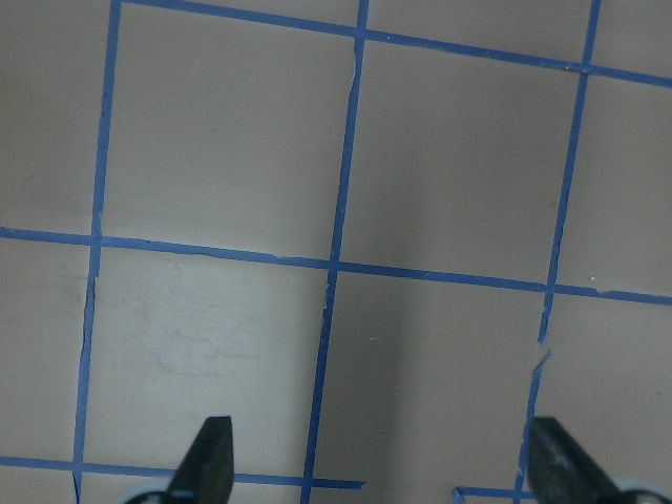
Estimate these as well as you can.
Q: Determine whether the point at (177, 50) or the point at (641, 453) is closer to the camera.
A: point at (177, 50)
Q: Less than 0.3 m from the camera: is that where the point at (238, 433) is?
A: no
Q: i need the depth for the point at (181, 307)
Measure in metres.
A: 0.499
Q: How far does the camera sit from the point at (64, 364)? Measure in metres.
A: 0.493
